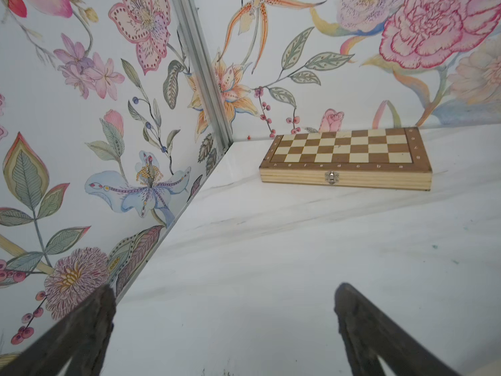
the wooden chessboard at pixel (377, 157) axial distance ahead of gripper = 0.242 m
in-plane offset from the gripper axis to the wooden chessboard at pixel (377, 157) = 0.224 m right, 0.047 m down
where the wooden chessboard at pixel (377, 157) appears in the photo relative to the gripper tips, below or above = above
